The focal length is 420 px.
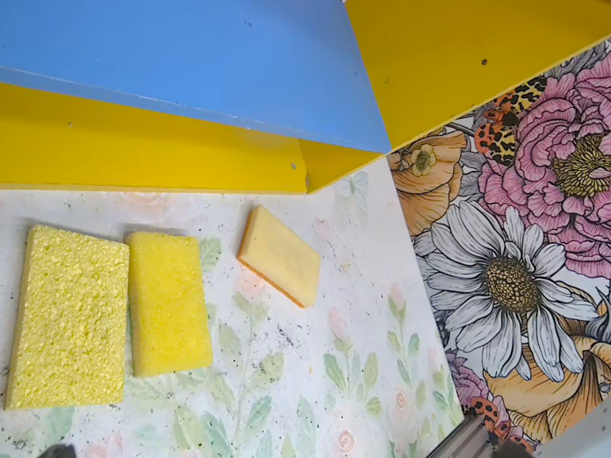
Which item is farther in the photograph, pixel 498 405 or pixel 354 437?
pixel 498 405

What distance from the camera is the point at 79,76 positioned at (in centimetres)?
23.0

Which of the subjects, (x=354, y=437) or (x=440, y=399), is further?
(x=440, y=399)

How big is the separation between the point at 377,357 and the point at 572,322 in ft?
1.239

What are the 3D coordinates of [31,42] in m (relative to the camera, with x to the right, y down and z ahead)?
(-0.143, -0.091, 0.215)

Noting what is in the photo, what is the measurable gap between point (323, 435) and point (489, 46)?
442mm

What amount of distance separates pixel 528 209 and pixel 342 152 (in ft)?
1.383

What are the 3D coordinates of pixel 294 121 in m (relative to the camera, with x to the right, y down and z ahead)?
(-0.012, -0.091, 0.384)

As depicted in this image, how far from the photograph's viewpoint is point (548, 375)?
0.777 meters

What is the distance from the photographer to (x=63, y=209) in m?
0.343

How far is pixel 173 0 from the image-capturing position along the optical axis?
308 millimetres

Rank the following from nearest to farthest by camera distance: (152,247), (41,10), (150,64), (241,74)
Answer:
(41,10)
(150,64)
(241,74)
(152,247)

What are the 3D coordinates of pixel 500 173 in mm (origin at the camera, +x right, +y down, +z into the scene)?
(368, -100, 825)

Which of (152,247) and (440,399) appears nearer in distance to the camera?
(152,247)

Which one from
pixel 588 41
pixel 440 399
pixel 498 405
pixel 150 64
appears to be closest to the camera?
pixel 150 64

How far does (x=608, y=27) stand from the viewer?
0.399 m

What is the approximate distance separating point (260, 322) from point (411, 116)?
291 mm

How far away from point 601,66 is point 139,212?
76.7 centimetres

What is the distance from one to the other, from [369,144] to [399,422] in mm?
380

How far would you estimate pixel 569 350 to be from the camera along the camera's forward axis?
75.9cm

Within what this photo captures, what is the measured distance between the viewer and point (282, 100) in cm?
37.9

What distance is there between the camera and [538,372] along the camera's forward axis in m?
0.786

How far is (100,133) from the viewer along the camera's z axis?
378 mm
